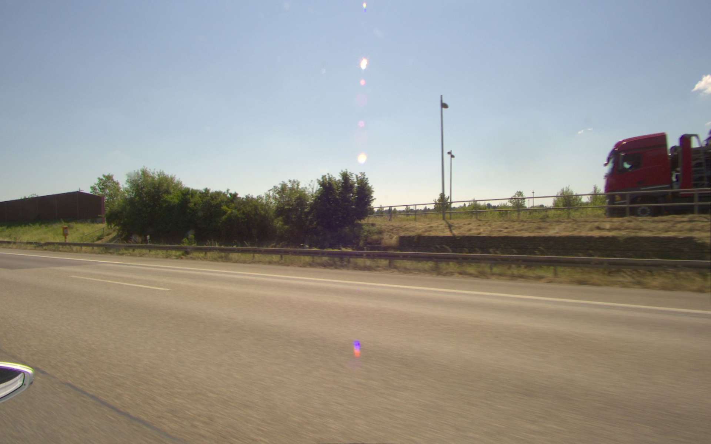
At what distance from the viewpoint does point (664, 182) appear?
50.6 feet

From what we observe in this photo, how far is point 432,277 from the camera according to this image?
41.0 feet

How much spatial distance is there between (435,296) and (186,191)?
80.8 feet

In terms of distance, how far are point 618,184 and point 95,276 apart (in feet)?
69.9

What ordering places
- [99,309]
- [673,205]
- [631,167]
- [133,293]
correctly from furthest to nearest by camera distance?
[631,167]
[673,205]
[133,293]
[99,309]

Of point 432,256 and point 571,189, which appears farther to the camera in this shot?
point 571,189

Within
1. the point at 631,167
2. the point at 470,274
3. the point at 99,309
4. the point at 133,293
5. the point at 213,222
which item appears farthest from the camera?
the point at 213,222

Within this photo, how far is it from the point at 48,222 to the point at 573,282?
2304 inches

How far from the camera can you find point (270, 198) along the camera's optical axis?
73.7 ft

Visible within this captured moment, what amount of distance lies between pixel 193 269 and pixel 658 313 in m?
15.0

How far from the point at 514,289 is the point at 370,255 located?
6364 millimetres

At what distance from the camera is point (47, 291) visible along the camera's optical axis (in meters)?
9.34

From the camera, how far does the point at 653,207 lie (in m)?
15.7

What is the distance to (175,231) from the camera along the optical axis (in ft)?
96.2

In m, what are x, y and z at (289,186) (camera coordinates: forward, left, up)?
(23.31, 4.25, 2.60)

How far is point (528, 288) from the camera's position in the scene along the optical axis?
10.1 meters

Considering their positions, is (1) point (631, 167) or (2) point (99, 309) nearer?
(2) point (99, 309)

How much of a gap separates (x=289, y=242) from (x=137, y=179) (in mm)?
18430

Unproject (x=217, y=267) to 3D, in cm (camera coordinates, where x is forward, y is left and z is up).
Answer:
(1600, 610, -163)

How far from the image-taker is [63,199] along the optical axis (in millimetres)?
48640

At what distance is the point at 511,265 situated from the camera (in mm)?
12418

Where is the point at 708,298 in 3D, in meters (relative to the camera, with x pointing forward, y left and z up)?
(8.70, -8.44, -1.59)

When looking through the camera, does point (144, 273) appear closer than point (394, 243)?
Yes
